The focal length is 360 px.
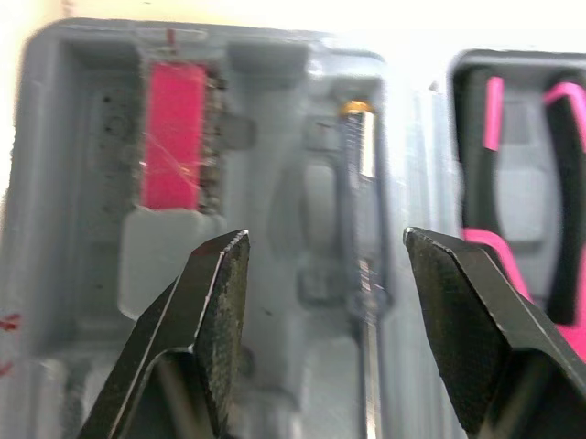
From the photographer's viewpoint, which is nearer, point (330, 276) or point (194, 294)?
point (194, 294)

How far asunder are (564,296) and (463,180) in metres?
0.049

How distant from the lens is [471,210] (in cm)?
11.3

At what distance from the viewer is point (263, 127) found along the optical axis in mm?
117

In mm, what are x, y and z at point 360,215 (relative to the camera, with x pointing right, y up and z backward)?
(21, 1, -112)

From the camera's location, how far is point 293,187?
0.116m

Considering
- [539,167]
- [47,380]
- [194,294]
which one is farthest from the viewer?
[539,167]

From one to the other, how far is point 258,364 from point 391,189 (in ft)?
0.221

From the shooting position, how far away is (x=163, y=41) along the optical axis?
0.356ft

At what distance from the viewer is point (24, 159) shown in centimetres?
10.0

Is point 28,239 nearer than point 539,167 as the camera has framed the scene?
Yes

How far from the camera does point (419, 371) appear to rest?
0.103 metres

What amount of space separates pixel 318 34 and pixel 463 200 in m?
0.070

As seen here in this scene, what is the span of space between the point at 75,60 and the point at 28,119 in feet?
0.078

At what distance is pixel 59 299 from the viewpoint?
10.3cm

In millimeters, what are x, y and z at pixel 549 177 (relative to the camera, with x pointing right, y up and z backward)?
(89, 14, -122)

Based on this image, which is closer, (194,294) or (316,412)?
(194,294)

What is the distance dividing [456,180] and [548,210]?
3.8 cm

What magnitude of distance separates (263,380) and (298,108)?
8.7 cm

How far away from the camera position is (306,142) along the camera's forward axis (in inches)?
4.64

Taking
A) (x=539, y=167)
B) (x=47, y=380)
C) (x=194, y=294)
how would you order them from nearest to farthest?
(x=194, y=294) < (x=47, y=380) < (x=539, y=167)

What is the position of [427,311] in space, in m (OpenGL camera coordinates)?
(0.034, -0.024, -0.090)

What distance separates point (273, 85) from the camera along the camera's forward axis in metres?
0.118
